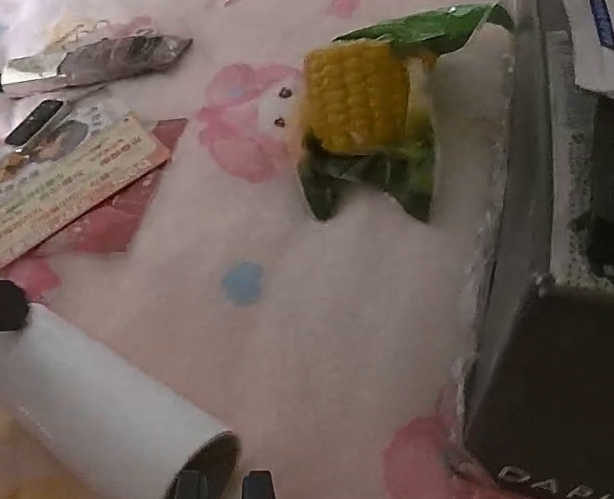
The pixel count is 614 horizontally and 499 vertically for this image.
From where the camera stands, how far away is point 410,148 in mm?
204

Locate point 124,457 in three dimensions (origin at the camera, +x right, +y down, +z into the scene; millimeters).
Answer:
(-51, 58, 132)

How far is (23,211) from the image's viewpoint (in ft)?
0.77

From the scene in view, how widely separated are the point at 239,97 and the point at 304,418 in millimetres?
165

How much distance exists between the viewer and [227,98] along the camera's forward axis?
0.26m

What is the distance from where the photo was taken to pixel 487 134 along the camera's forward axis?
22.4 cm

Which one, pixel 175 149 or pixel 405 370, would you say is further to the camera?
pixel 175 149

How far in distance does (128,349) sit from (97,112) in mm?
155

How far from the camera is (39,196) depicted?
24.0 cm

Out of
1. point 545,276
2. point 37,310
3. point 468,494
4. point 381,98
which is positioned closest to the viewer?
point 545,276

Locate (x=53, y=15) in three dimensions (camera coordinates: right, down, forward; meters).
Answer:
(-0.191, -0.200, 0.357)

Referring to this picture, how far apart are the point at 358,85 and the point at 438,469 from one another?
14.4cm

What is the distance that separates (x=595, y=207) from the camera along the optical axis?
0.508 ft

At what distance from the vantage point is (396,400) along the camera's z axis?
0.543ft

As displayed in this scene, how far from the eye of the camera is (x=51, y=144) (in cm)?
26.3

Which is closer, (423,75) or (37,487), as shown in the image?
(37,487)

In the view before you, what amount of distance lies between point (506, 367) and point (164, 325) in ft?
0.43

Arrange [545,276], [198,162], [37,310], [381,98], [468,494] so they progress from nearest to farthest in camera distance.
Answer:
1. [545,276]
2. [468,494]
3. [37,310]
4. [381,98]
5. [198,162]

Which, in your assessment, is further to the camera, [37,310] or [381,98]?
[381,98]

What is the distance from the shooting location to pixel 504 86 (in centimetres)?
24.0

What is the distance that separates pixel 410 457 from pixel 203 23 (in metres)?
0.28

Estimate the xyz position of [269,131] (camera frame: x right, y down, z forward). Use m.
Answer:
(-0.016, -0.056, 0.240)

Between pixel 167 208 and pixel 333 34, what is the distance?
0.14m
